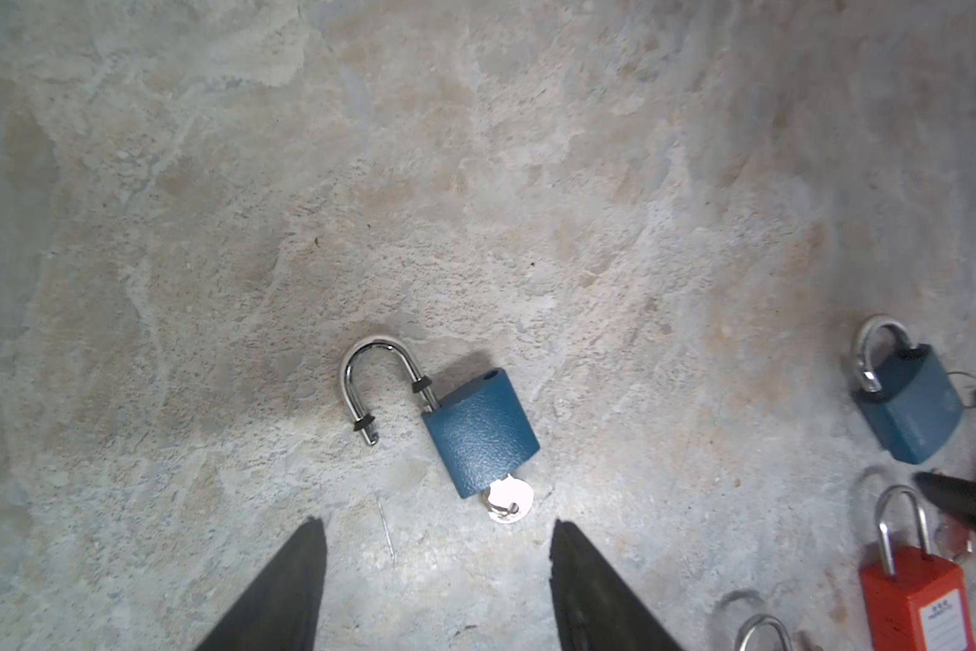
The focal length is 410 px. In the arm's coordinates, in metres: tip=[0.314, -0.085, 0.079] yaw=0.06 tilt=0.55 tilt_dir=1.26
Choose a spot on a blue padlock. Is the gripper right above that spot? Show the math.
Blue padlock: at (481, 431)
Spot straight below the gripper: (393, 449)
Gap right in the picture ≈ 0.033 m
Gap up in the picture ≈ 0.008 m
Picture right, in the arm's axes = (cos(yaw), sin(yaw)) = (cos(0.06), sin(0.06)) = (0.998, 0.060)
Picture up, in the arm's axes = (-sin(yaw), cos(yaw)) = (-0.060, 0.998)
Move = gap right · picture right + gap up · picture up = 0.033 · (0.998, 0.060) + 0.008 · (-0.060, 0.998) = (0.032, 0.010) m
Goal = tip + move = (0.314, -0.085) + (0.032, 0.010) = (0.346, -0.075) m
Distance to move = √(0.032² + 0.010²) = 0.034 m
Lined up (within 0.02 m)? 0.034 ≥ 0.02, so no
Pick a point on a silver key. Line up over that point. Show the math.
Silver key: at (509, 498)
Spot straight below the gripper: (393, 449)
Gap right in the picture ≈ 0.047 m
Gap up in the picture ≈ -0.021 m
Picture right, in the arm's axes = (cos(yaw), sin(yaw)) = (cos(0.06), sin(0.06)) = (0.998, 0.060)
Picture up, in the arm's axes = (-sin(yaw), cos(yaw)) = (-0.060, 0.998)
Move = gap right · picture right + gap up · picture up = 0.047 · (0.998, 0.060) + (-0.021) · (-0.060, 0.998) = (0.048, -0.018) m
Goal = tip + move = (0.314, -0.085) + (0.048, -0.018) = (0.362, -0.103) m
Distance to move = √(0.048² + (-0.018)²) = 0.051 m
Already lined up (within 0.02 m)? 0.051 ≥ 0.02, so no
